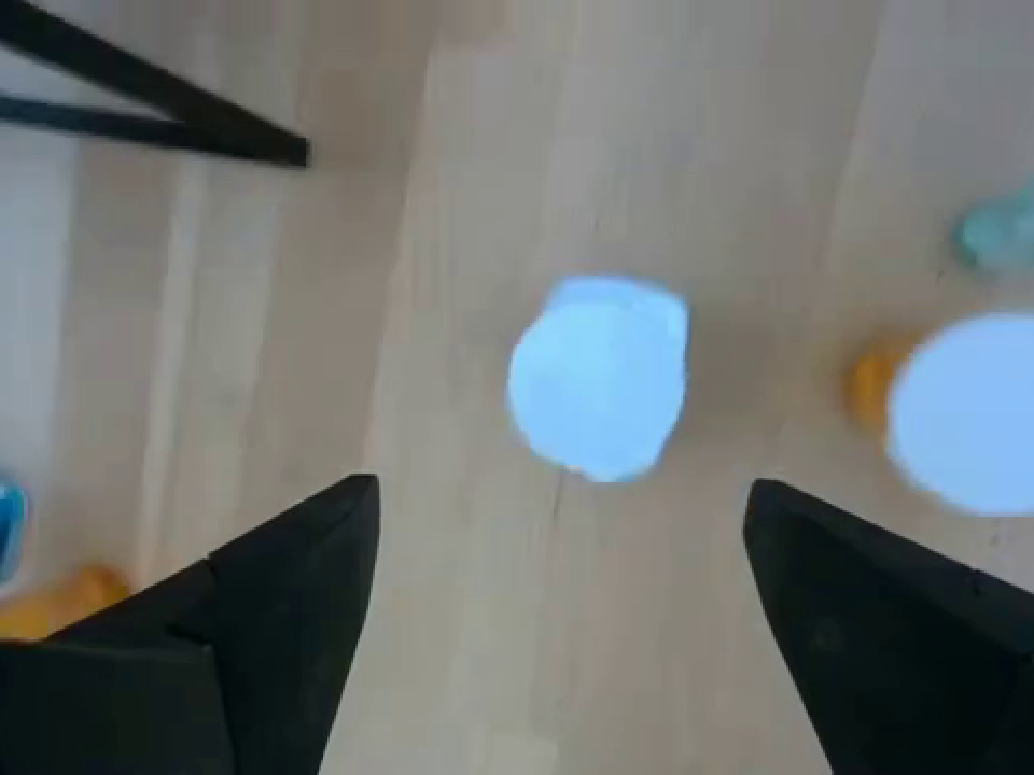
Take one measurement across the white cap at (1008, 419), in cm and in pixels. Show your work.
Real span ≈ 4.5 cm
Edge pixels: (1008, 313), (1008, 515)
Apparent span = 515 - 313 = 202 px
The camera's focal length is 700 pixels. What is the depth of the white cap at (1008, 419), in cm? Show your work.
Distance = focal length × real span / apparent span = 700 × 4.5 / 202 = 15.6 cm
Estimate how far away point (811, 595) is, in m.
0.087
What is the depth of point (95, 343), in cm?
28.2
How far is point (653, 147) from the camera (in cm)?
22.4
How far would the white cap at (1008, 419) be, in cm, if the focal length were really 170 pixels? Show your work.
Distance = focal length × real span / apparent span = 170 × 4.5 / 202 = 3.8 cm
